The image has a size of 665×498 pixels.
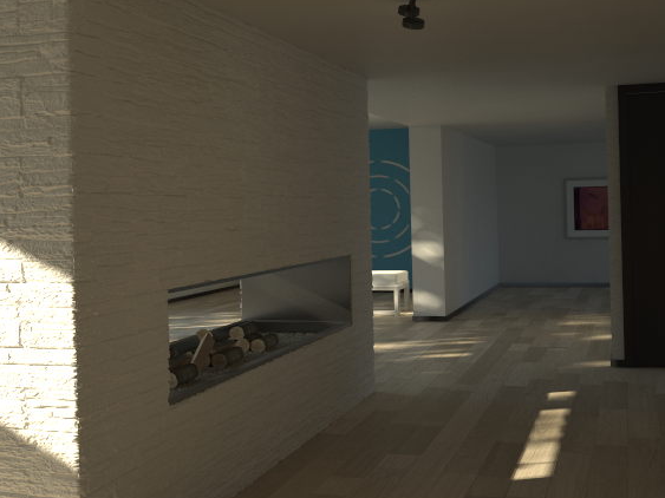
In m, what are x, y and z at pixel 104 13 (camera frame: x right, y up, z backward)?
(-0.71, 0.73, -3.19)

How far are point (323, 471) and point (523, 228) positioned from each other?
10548 millimetres

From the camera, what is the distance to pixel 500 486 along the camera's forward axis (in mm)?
4383

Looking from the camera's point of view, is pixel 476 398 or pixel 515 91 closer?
pixel 476 398

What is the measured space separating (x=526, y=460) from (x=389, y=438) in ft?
2.46

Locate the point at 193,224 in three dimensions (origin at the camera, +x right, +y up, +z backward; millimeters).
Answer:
(-519, 90, -3868)

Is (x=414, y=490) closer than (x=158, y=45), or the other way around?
(x=158, y=45)

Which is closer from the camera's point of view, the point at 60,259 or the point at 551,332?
the point at 60,259

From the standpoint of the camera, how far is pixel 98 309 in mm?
3144

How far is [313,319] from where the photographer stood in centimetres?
619

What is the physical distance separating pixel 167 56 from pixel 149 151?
1.26 ft

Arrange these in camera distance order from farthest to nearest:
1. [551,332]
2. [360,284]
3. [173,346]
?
1. [551,332]
2. [360,284]
3. [173,346]

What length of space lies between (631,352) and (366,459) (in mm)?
3210

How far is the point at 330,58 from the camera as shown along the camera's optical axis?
557 cm

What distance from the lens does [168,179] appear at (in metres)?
3.65

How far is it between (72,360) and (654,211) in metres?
5.32

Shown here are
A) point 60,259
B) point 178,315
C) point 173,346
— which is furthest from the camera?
point 178,315

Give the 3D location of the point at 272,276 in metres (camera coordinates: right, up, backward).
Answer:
(-0.36, -0.16, -6.25)

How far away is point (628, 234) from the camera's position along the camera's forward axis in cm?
741

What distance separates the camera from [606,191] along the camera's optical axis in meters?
14.5

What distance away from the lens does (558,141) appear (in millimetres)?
13854

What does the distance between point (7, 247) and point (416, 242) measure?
7717mm

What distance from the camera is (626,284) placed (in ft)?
24.4
